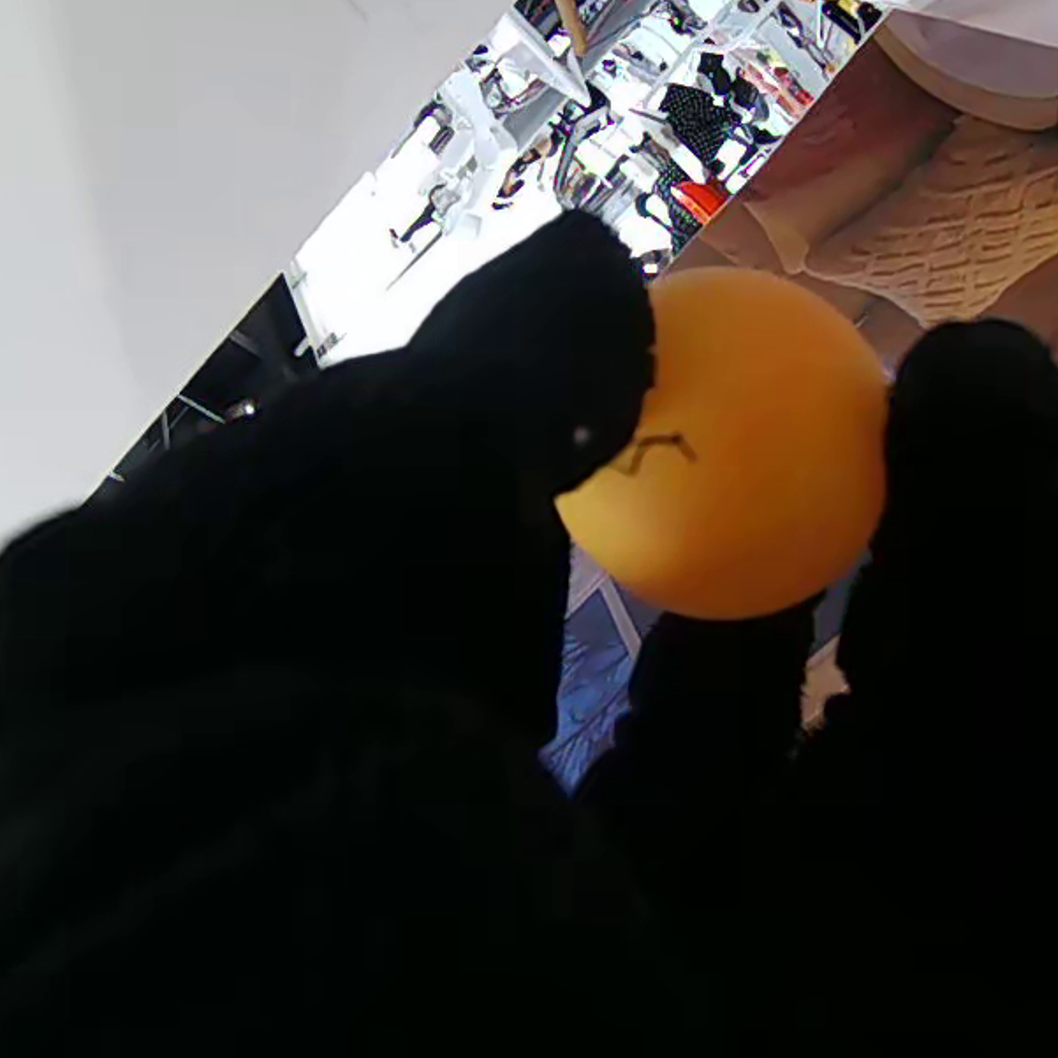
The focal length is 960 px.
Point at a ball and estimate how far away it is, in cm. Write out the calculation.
Pixel: (724, 518)
Endpoints: (674, 609), (813, 295)
Size in pixels = sqrt((813 - 674)^2 + (609 - 295)^2) = 343 px
Actual size ≈ 4.1 cm
Distance = focal length * actual size / size in pixels = 960 * 4.1 / 343 = 11.5 cm
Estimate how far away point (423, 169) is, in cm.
344.6
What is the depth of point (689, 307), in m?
0.114
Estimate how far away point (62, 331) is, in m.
1.024
